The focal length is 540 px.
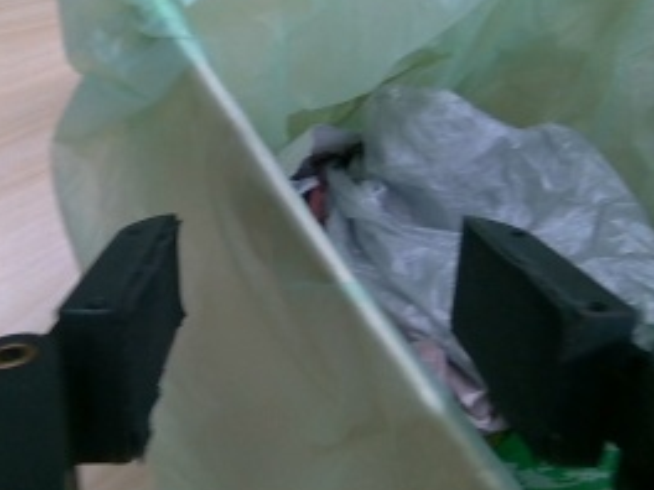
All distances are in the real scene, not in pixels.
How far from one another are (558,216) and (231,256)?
0.340 ft

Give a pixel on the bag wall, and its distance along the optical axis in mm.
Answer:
(305, 305), 86 mm

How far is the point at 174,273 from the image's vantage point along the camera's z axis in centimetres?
8.7

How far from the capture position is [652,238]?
15.4 cm

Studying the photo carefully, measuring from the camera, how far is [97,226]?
4.43 inches

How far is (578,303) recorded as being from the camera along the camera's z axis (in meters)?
0.073

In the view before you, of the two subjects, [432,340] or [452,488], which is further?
[432,340]

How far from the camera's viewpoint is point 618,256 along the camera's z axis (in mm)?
149

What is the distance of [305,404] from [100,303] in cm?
4.2

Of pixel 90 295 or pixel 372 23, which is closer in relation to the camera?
pixel 90 295

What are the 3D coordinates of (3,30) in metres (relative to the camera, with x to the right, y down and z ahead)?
(-0.158, -0.105, 0.245)

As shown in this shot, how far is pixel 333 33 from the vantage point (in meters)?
0.134

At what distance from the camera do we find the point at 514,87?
0.198 meters

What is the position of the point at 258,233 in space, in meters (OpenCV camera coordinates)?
(-0.012, -0.002, 0.089)

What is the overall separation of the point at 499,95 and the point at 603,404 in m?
0.151

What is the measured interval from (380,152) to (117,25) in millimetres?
84

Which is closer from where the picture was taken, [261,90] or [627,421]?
[627,421]

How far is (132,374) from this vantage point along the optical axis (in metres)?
0.069
